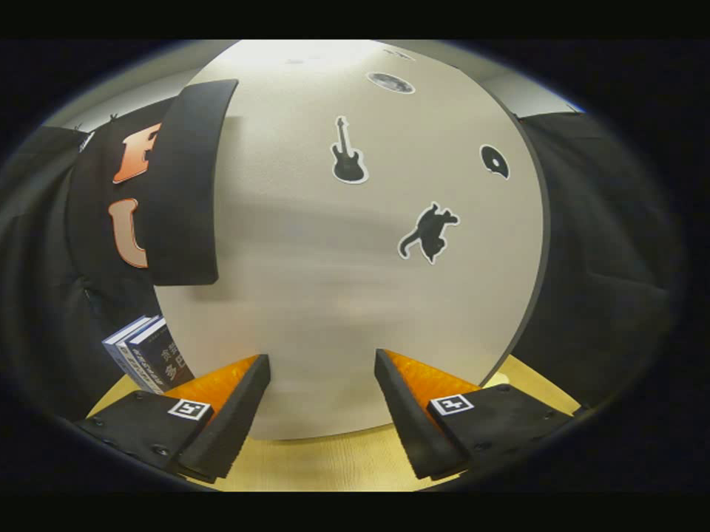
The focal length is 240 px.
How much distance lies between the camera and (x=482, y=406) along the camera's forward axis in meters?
0.074

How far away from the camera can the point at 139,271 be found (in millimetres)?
545

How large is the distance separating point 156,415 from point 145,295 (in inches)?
31.03

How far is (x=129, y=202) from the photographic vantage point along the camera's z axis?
0.497 m

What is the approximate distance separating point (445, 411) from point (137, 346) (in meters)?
0.424

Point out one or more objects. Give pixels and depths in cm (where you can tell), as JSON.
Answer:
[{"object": "black handle", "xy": [187, 185]}, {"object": "wooden desk", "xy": [322, 462]}, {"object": "guitar", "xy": [348, 153]}, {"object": "cat", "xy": [429, 232]}, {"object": "cabinet door", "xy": [344, 251]}, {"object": "books", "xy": [148, 355], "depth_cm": 26.6}]

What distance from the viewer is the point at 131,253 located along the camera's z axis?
52.6cm

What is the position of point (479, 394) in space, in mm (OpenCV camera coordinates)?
(59, 64, 83)

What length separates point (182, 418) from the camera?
5.5 cm

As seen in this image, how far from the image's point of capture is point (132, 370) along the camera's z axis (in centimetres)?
24.6

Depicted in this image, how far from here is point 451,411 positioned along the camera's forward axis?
75 millimetres

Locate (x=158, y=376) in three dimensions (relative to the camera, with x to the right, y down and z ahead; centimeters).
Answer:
(-33.3, 22.1, 27.2)

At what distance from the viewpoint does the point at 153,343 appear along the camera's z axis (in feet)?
0.970
